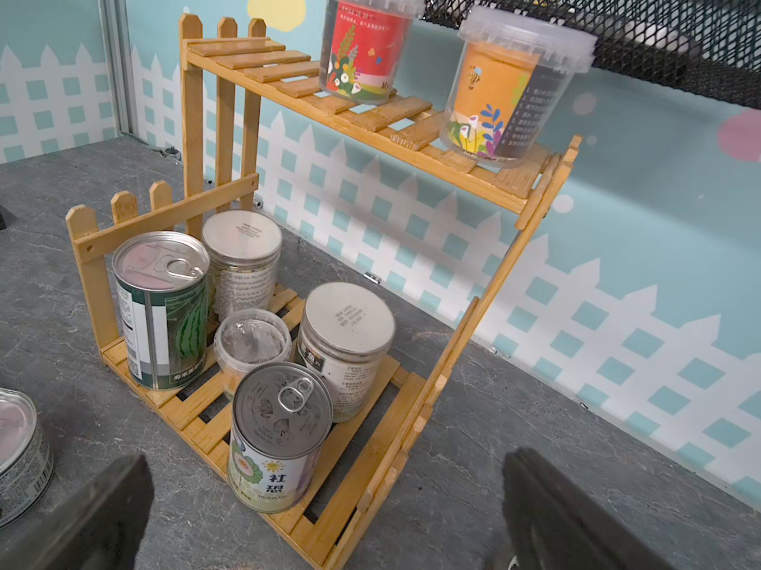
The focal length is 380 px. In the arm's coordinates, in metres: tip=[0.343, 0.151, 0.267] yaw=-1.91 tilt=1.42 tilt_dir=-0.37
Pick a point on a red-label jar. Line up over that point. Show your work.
Red-label jar: pixel (368, 42)
Going straight down, the gripper lands: below the image
Offset right in the image ≈ 0.010 m
Offset up in the image ≈ 0.229 m
Image right, in the arm's axes = (cos(yaw), sin(yaw)) = (cos(-1.91), sin(-1.91)) = (-0.333, -0.943)
Image up, in the arm's axes = (-sin(yaw), cos(yaw)) = (0.943, -0.333)
Move = offset right * image right + offset up * image up = 0.010 * (-0.333, -0.943) + 0.229 * (0.943, -0.333) = (0.213, -0.086) m
Goal = tip + move = (0.343, 0.151) + (0.213, -0.086) = (0.556, 0.065) m
Distance to move = sqrt(0.213^2 + (-0.086)^2) = 0.230 m
Lined up to begin with (within 0.02 m)? 0.230 >= 0.02, so no
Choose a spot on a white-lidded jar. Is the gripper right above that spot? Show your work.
White-lidded jar: pixel (243, 257)
Going straight down, the gripper lands: below the image
Offset right in the image ≈ -0.061 m
Offset up in the image ≈ 0.265 m
Image right, in the arm's axes = (cos(yaw), sin(yaw)) = (cos(-1.91), sin(-1.91)) = (-0.333, -0.943)
Image up, in the arm's axes = (-sin(yaw), cos(yaw)) = (0.943, -0.333)
Move = offset right * image right + offset up * image up = -0.061 * (-0.333, -0.943) + 0.265 * (0.943, -0.333) = (0.270, -0.031) m
Goal = tip + move = (0.343, 0.151) + (0.270, -0.031) = (0.613, 0.120) m
Distance to move = sqrt(0.270^2 + (-0.031)^2) = 0.272 m
Lined up (within 0.02 m)? 0.272 >= 0.02, so no
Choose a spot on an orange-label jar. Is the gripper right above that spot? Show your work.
Orange-label jar: pixel (517, 88)
Going straight down, the gripper lands: below the image
Offset right in the image ≈ 0.082 m
Offset up in the image ≈ 0.161 m
Image right, in the arm's axes = (cos(yaw), sin(yaw)) = (cos(-1.91), sin(-1.91)) = (-0.333, -0.943)
Image up, in the arm's axes = (-sin(yaw), cos(yaw)) = (0.943, -0.333)
Move = offset right * image right + offset up * image up = 0.082 * (-0.333, -0.943) + 0.161 * (0.943, -0.333) = (0.125, -0.131) m
Goal = tip + move = (0.343, 0.151) + (0.125, -0.131) = (0.468, 0.020) m
Distance to move = sqrt(0.125^2 + (-0.131)^2) = 0.181 m
Lined up (within 0.02 m)? 0.181 >= 0.02, so no
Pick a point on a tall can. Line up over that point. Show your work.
Tall can: pixel (159, 305)
Going straight down, the gripper lands: below the image
Offset right in the image ≈ -0.112 m
Offset up in the image ≈ 0.178 m
Image right, in the arm's axes = (cos(yaw), sin(yaw)) = (cos(-1.91), sin(-1.91)) = (-0.333, -0.943)
Image up, in the arm's axes = (-sin(yaw), cos(yaw)) = (0.943, -0.333)
Move = offset right * image right + offset up * image up = -0.112 * (-0.333, -0.943) + 0.178 * (0.943, -0.333) = (0.205, 0.046) m
Goal = tip + move = (0.343, 0.151) + (0.205, 0.046) = (0.548, 0.197) m
Distance to move = sqrt(0.205^2 + 0.046^2) = 0.210 m
Lined up to begin with (within 0.02 m)? 0.210 >= 0.02, so no
